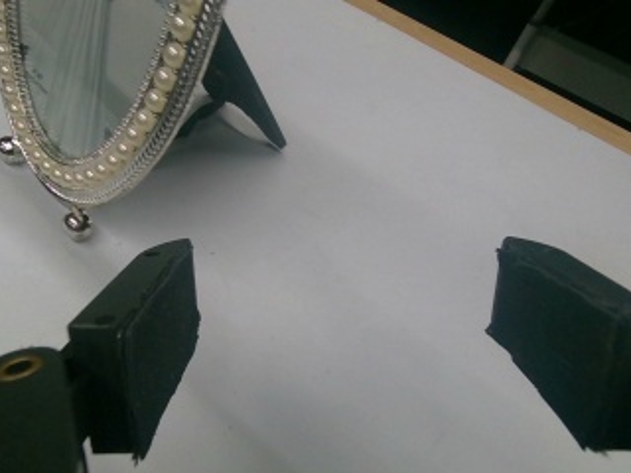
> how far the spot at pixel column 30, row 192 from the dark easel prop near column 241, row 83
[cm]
It comes to 10.6 cm.
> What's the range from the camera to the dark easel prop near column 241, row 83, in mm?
Roughly 207 mm from the viewpoint.
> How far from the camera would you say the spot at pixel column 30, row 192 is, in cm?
About 18.1 cm from the camera.
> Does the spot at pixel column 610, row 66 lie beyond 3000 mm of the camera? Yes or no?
no
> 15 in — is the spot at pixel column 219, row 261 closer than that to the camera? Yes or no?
yes
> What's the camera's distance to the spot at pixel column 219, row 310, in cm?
The spot at pixel column 219, row 310 sits about 16.8 cm away.
